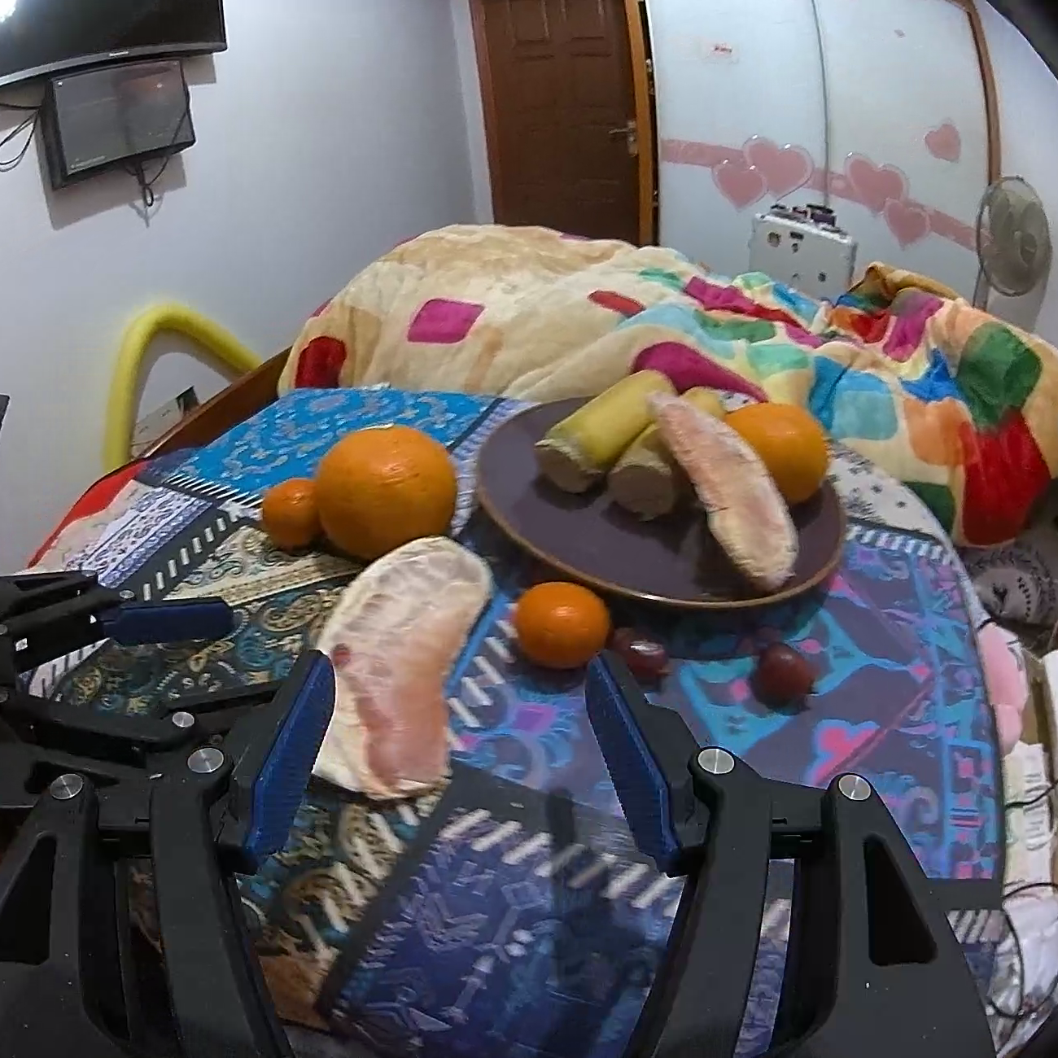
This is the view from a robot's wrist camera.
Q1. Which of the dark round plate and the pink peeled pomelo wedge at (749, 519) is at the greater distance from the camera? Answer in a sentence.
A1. The dark round plate lies farther out.

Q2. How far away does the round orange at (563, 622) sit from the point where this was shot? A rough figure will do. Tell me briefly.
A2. Approximately 0.16 m.

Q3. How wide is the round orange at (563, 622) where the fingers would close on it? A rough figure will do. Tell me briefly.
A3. 0.03 m, roughly.

